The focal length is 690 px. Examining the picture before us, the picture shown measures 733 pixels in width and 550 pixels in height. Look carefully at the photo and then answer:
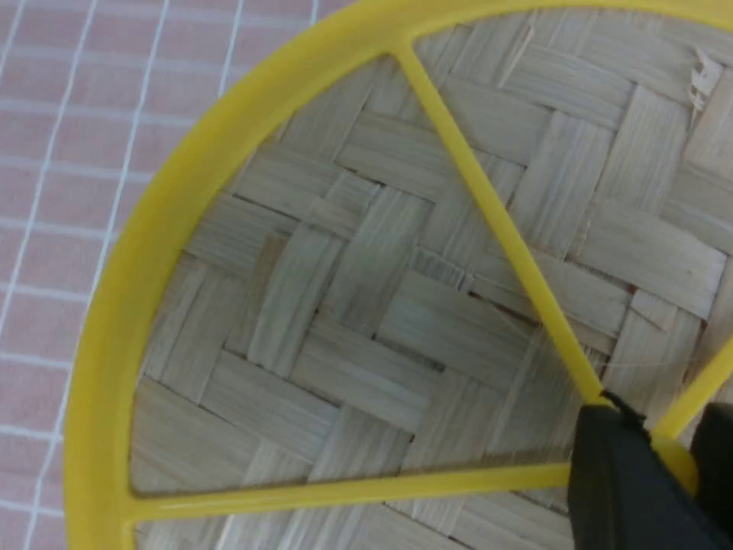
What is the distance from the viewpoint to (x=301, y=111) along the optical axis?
15.3 cm

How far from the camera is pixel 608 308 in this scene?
134 mm

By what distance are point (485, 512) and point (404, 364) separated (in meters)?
0.03

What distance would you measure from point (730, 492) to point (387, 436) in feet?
0.20

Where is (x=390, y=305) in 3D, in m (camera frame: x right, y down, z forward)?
(0.005, 0.006, 0.136)

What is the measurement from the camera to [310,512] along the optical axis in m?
0.13

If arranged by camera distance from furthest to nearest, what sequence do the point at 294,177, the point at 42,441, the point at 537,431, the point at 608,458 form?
the point at 42,441 > the point at 294,177 > the point at 537,431 > the point at 608,458

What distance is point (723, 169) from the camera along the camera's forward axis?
139 millimetres

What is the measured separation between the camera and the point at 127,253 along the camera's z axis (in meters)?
0.15

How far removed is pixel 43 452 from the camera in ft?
1.19

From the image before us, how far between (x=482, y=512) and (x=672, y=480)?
45mm

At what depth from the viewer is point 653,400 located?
0.13m

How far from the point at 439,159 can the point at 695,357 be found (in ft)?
0.21

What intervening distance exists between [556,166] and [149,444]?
10.1 centimetres

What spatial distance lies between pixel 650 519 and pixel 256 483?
7.8 centimetres

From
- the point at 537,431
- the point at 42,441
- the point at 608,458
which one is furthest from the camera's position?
the point at 42,441

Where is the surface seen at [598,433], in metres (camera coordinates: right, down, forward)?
(0.035, 0.024, 0.103)

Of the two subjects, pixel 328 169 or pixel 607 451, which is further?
pixel 328 169

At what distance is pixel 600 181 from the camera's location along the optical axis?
14.0 cm

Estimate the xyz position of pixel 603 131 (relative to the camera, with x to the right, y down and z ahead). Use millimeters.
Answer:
(49, -30, 143)

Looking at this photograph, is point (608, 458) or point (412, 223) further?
point (412, 223)

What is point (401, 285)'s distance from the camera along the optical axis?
137mm

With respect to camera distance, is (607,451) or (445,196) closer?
(607,451)
